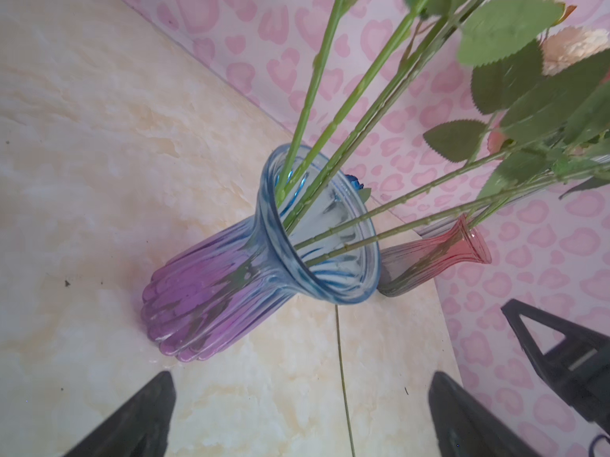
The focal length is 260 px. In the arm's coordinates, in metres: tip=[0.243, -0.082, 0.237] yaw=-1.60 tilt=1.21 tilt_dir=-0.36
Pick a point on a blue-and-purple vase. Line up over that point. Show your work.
Blue-and-purple vase: at (258, 266)
Where the gripper would land: (125, 419)
Gap right in the picture ≈ 0.006 m
Gap up in the picture ≈ 0.067 m
Picture right, in the arm's axes = (cos(yaw), sin(yaw)) = (cos(-1.60), sin(-1.60)) = (-0.029, -1.000)
Picture up, in the arm's axes = (-sin(yaw), cos(yaw)) = (1.000, -0.029)
Move = gap right × picture right + gap up × picture up = 0.006 × (-0.029, -1.000) + 0.067 × (1.000, -0.029) = (0.067, -0.008) m
Goal = tip + move = (0.243, -0.082) + (0.067, -0.008) = (0.310, -0.090) m
Distance to move = √(0.067² + (-0.008)²) = 0.067 m
Already lined up (within 0.02 m)? 0.067 ≥ 0.02, so no
